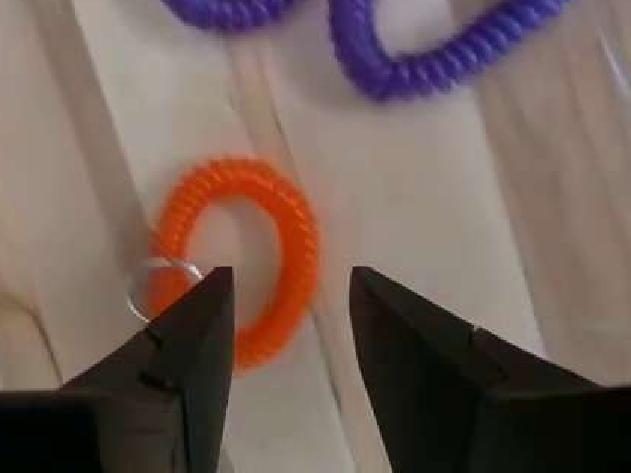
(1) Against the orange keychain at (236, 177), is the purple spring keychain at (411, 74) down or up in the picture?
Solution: up
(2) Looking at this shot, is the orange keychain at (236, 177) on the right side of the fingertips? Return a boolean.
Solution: False
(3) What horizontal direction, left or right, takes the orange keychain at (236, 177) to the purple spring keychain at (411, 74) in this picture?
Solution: right
